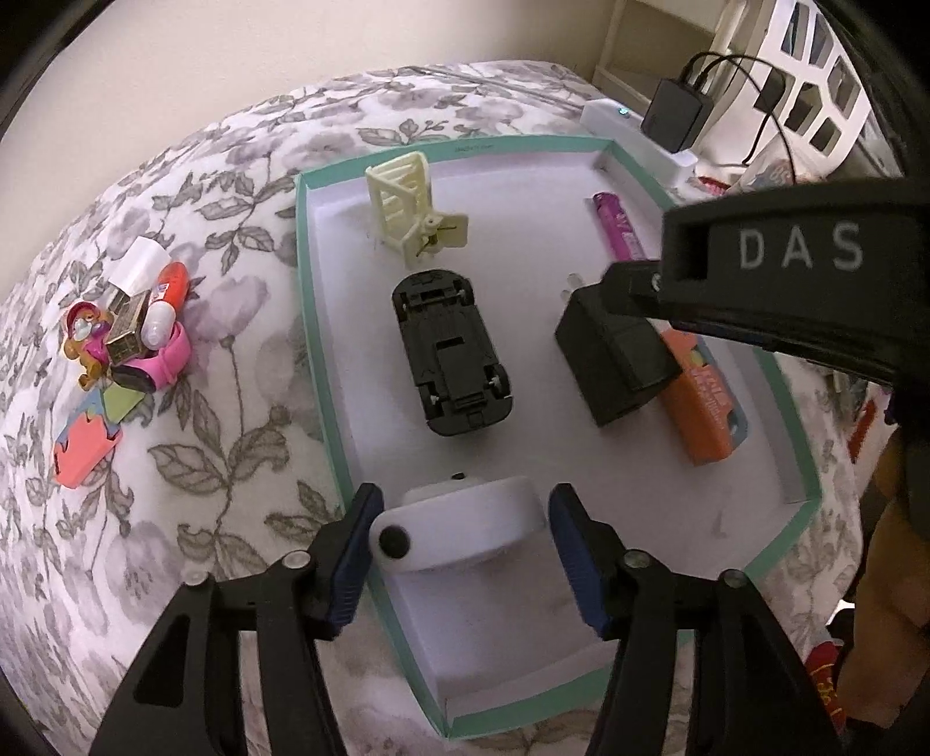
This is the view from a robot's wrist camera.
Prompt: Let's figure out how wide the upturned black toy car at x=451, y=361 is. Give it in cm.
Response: 3.4 centimeters.

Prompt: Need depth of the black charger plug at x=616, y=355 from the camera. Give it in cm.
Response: 12.4 centimeters.

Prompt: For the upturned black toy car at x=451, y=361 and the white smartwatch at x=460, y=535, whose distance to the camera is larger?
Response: The upturned black toy car.

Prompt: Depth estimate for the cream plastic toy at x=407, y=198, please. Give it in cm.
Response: 13.8 centimeters.

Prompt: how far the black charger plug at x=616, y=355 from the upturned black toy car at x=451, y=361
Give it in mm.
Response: 63 millimeters.

